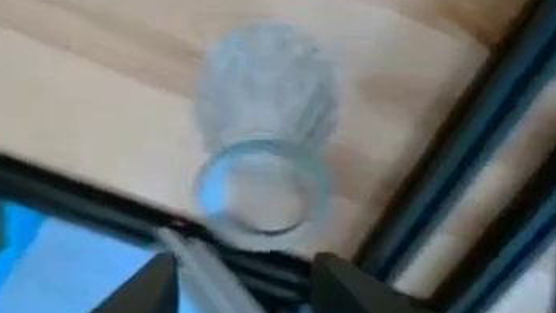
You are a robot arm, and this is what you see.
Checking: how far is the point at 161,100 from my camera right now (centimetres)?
25.0
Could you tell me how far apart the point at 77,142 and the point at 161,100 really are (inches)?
2.1
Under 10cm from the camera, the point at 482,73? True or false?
False.
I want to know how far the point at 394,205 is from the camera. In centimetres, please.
27.6
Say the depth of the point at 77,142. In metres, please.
0.260
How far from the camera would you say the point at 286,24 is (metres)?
0.235
